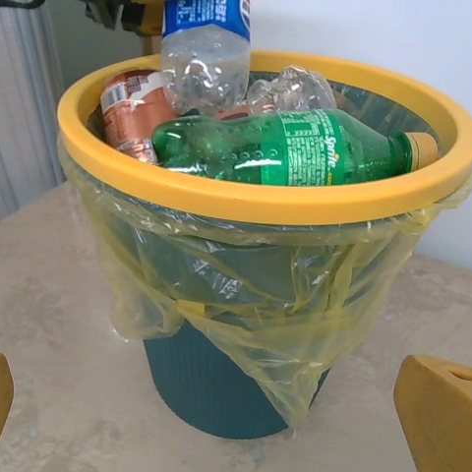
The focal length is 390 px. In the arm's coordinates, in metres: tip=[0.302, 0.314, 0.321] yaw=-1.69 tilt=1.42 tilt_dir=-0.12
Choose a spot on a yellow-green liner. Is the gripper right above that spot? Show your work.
Yellow-green liner: at (213, 296)
Where the gripper would land: below the picture
Error right in the picture ≈ 0.005 m
Error up in the picture ≈ 0.099 m
Picture right, in the arm's axes = (cos(yaw), sin(yaw)) = (cos(-1.69), sin(-1.69)) = (-0.119, -0.993)
Picture up, in the arm's axes = (-sin(yaw), cos(yaw)) = (0.993, -0.119)
Move = error right × picture right + error up × picture up = 0.005 × (-0.119, -0.993) + 0.099 × (0.993, -0.119) = (0.098, -0.017) m
New position = tip + move = (0.302, 0.314) + (0.098, -0.017) = (0.400, 0.297) m
Length of the move = √(0.098² + (-0.017)²) = 0.099 m
Lined up (within 0.02 m)? 0.099 ≥ 0.02, so no
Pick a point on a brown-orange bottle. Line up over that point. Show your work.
Brown-orange bottle: at (129, 109)
Where the gripper would land: below the picture
Error right in the picture ≈ -0.054 m
Error up in the picture ≈ 0.215 m
Picture right, in the arm's axes = (cos(yaw), sin(yaw)) = (cos(-1.69), sin(-1.69)) = (-0.119, -0.993)
Picture up, in the arm's axes = (-sin(yaw), cos(yaw)) = (0.993, -0.119)
Move = error right × picture right + error up × picture up = -0.054 × (-0.119, -0.993) + 0.215 × (0.993, -0.119) = (0.220, 0.028) m
New position = tip + move = (0.302, 0.314) + (0.220, 0.028) = (0.522, 0.342) m
Length of the move = √(0.220² + 0.028²) = 0.222 m
Lined up before the move (within 0.02 m)? 0.222 ≥ 0.02, so no
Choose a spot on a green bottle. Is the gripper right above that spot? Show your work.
Green bottle: at (281, 147)
Where the gripper would land: below the picture
Error right in the picture ≈ 0.040 m
Error up in the picture ≈ 0.131 m
Picture right, in the arm's axes = (cos(yaw), sin(yaw)) = (cos(-1.69), sin(-1.69)) = (-0.119, -0.993)
Picture up, in the arm's axes = (-sin(yaw), cos(yaw)) = (0.993, -0.119)
Move = error right × picture right + error up × picture up = 0.040 × (-0.119, -0.993) + 0.131 × (0.993, -0.119) = (0.125, -0.055) m
New position = tip + move = (0.302, 0.314) + (0.125, -0.055) = (0.427, 0.259) m
Length of the move = √(0.125² + (-0.055)²) = 0.137 m
Lined up (within 0.02 m)? 0.137 ≥ 0.02, so no
